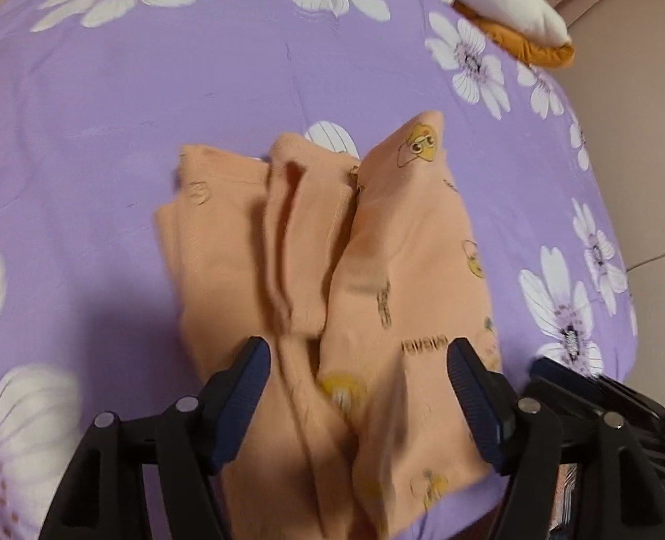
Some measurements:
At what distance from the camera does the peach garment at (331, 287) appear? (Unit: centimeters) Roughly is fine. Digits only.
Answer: 13
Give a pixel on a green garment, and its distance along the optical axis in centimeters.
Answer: not in frame
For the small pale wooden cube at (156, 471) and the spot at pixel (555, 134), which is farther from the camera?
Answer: not in this picture
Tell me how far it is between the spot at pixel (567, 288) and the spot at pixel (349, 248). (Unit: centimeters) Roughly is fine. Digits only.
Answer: 36
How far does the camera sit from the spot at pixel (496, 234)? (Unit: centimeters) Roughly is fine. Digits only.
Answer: 28
